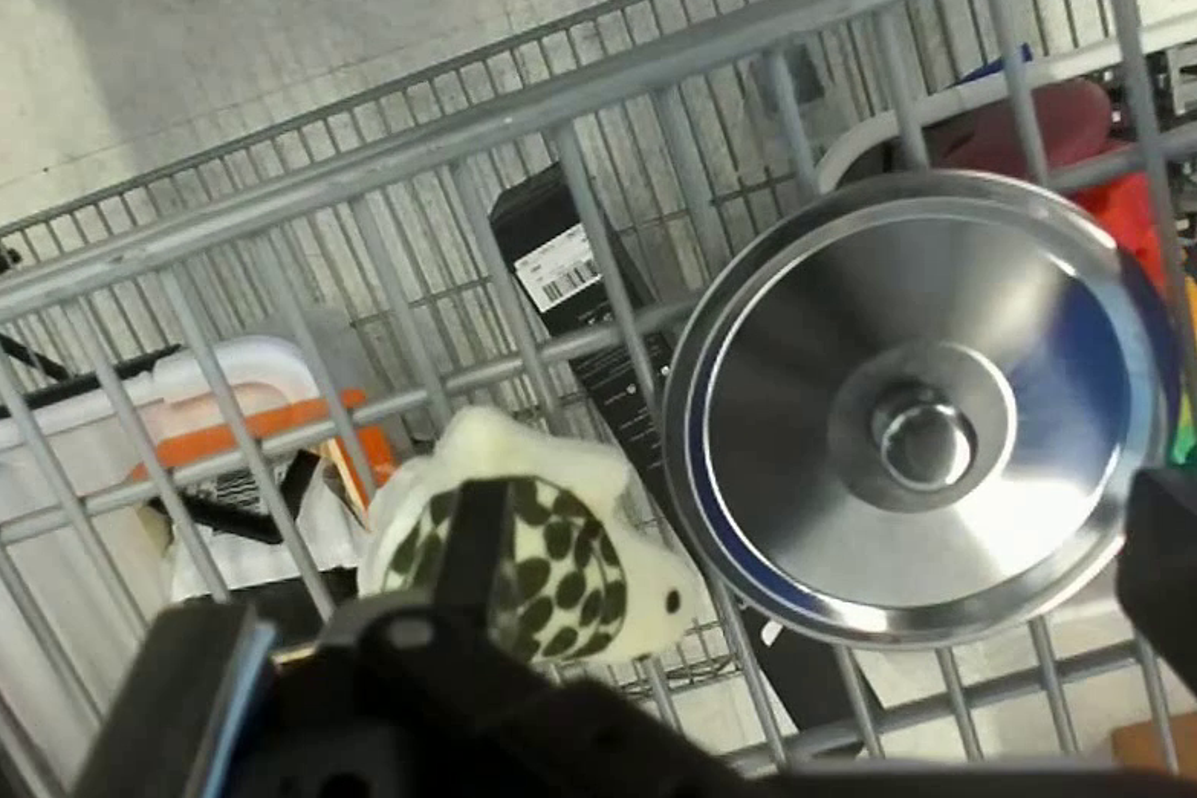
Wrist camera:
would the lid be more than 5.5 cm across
Yep.
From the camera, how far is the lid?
20.8 cm.
